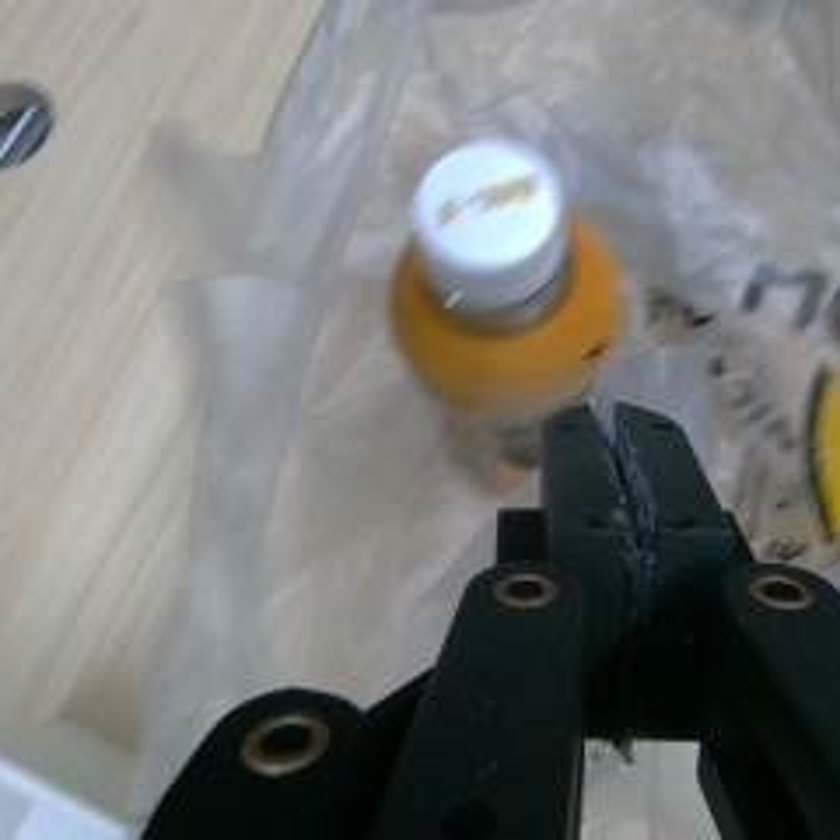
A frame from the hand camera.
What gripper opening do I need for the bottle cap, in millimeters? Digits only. 29
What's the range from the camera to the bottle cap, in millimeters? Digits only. 152
